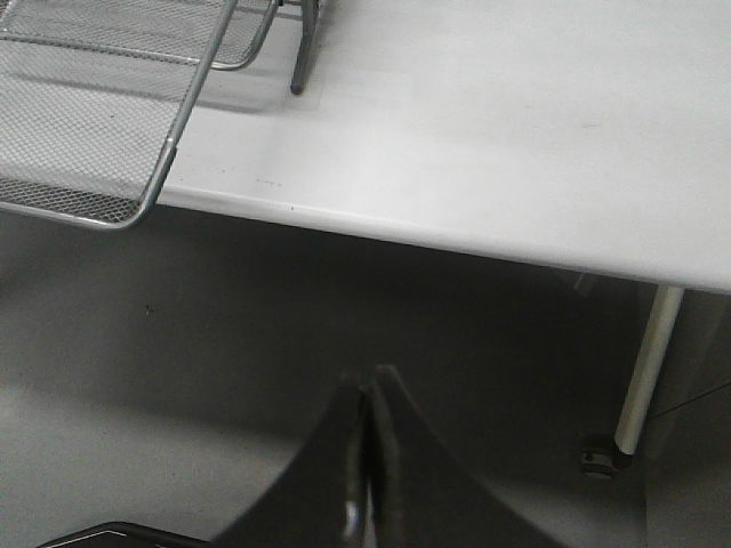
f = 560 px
In this picture, how far from the camera is the surface at x=426, y=234? Round it.
It's 42 centimeters away.
In this picture, how far from the camera is the surface at x=178, y=290? Round it.
It's 121 centimeters away.
In this picture, how far from the camera is the surface at x=216, y=243? Round it.
It's 126 centimeters away.
In this picture, how far from the camera is the surface at x=78, y=296? Round it.
It's 122 centimeters away.
In this picture, how far from the camera is the surface at x=416, y=372? Round it.
It's 112 centimeters away.
In this picture, how far from the camera is the surface at x=101, y=361? Round it.
It's 115 centimeters away.
What's the camera's distance to the surface at x=564, y=172? Round it.
Its depth is about 44 centimeters.
